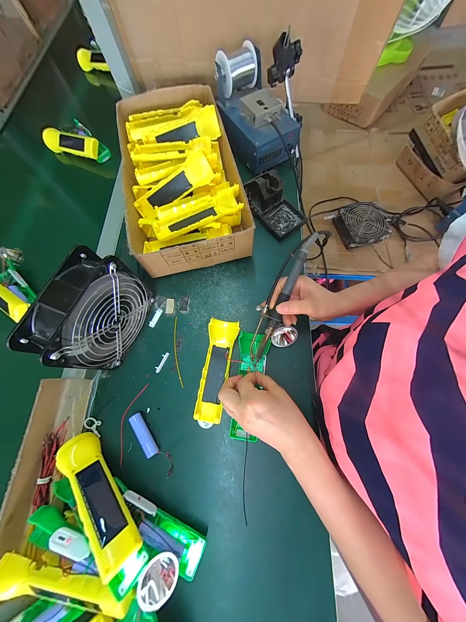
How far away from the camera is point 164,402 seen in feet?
1.110

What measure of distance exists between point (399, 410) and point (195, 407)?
25.8cm

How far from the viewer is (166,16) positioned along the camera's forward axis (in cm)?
42.0

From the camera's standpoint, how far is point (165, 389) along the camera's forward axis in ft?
1.128

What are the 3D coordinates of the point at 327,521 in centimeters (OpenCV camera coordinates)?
(10.7, 23.7, 22.8)

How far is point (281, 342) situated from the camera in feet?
1.139

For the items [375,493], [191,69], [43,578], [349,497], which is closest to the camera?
[375,493]

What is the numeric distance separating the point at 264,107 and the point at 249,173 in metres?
0.116

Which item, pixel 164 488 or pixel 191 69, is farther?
pixel 191 69

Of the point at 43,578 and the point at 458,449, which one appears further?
the point at 43,578

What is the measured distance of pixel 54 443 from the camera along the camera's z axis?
0.316 metres

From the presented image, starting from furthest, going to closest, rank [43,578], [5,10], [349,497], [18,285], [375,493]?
[5,10]
[18,285]
[43,578]
[349,497]
[375,493]

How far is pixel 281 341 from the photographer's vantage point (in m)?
0.347

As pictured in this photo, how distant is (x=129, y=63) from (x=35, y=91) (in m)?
0.528

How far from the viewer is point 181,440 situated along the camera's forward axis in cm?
32.0

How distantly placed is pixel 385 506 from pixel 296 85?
2.692 ft

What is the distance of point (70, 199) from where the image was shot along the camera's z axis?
0.866 metres

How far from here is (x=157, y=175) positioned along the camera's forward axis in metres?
0.390

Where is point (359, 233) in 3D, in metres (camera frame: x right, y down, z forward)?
(0.368, -0.225, 0.586)

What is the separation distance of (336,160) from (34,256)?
1.228 m

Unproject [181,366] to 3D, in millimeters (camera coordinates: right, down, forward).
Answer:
(-90, 98, 356)

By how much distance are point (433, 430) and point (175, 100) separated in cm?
75.1

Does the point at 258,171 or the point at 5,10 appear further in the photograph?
the point at 5,10
